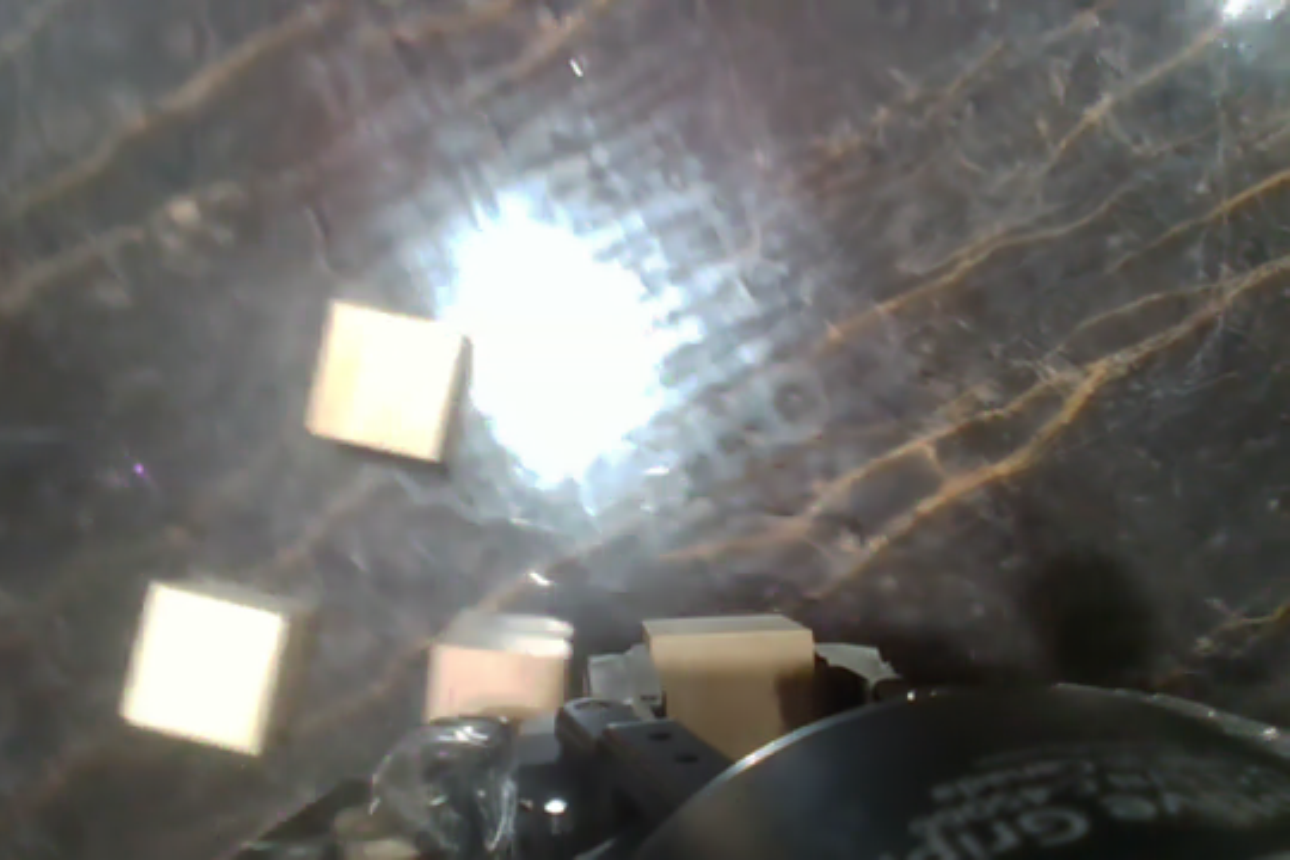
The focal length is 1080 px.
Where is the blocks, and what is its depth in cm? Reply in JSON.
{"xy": [388, 381], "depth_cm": 23.9}
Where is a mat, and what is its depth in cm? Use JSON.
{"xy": [908, 263], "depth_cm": 26.4}
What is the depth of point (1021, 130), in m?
0.264
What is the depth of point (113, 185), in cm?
27.3
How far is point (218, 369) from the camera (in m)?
0.270
